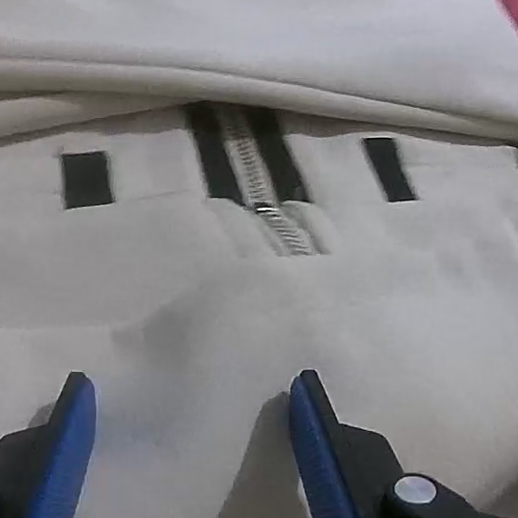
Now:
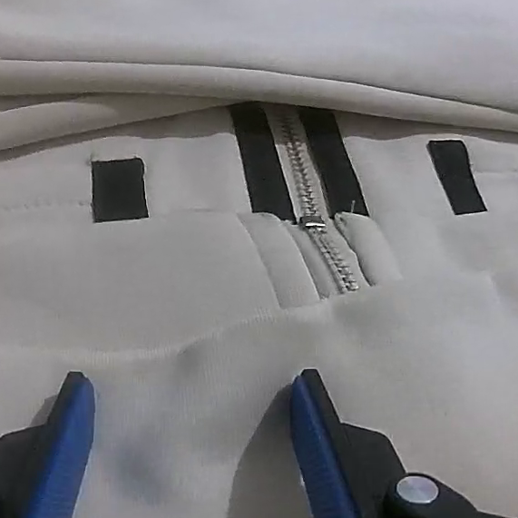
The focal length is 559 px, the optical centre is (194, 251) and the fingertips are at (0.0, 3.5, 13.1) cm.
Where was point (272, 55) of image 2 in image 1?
[227, 59]
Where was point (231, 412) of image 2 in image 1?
[213, 387]
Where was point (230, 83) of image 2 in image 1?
[189, 84]
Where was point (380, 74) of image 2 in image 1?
[326, 78]
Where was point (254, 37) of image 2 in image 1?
[210, 42]
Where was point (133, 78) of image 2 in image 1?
[100, 77]
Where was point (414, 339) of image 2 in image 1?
[368, 308]
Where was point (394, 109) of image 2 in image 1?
[336, 109]
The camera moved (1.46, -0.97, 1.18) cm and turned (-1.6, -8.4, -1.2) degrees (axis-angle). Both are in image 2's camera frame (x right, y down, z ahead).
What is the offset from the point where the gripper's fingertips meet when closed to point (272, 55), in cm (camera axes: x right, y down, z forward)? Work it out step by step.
Match in image 1: (227, 59)
Lens distortion: too large to triangulate
Depth: about 18.1 cm
Right of the camera: about 2.6 cm
Down from the camera: about -6.7 cm
From the fingertips = (right, down, depth) - fingertips = (2.6, -6.7, 18.1) - (0.0, 3.5, 13.1) = (2.6, -10.2, 5.0) cm
Between the fingers? no
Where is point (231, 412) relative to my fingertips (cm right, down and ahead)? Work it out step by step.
Match in image 1: (213, 387)
Lens distortion: small
With the camera's turn undone = (213, 387) rotated by (1.6, 8.4, 1.2) degrees = (293, 374)
Shift in x = 293 - 231 = 62 px
Pixels from centre = 293 - 194 = 99 px
Depth = (focal length * move right - pixels from centre * move ahead) / shift = (559 * 1.46 - 99 * 1.18) / 62 = (816.14 - 116.82) / 62 = 699.32 / 62 = 11.3 cm
Right of the camera: about 0.8 cm
Down from the camera: about 3.4 cm
From the fingertips = (right, down, depth) - fingertips = (0.8, 3.4, 11.3) - (0.0, 3.5, 13.1) = (0.8, -0.1, -1.8) cm
Between the fingers? yes
